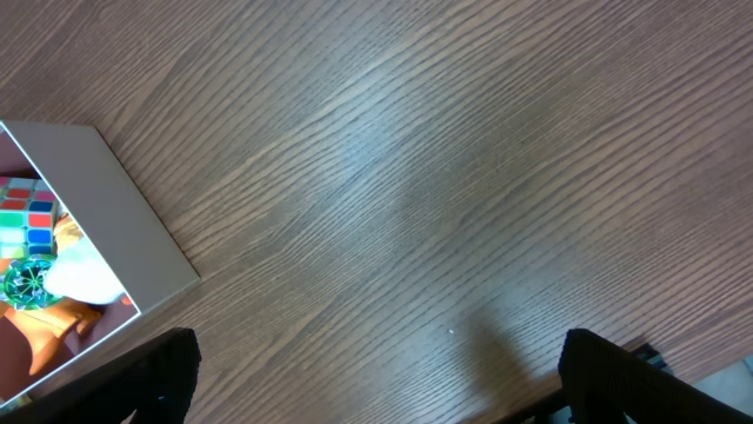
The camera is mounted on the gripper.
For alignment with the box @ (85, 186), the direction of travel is left.
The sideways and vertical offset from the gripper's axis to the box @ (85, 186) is 255 mm to the left and 48 mm down.
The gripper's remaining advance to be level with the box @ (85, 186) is 238 mm.
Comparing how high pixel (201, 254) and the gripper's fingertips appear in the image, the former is higher.
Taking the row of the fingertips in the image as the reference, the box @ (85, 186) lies above it.
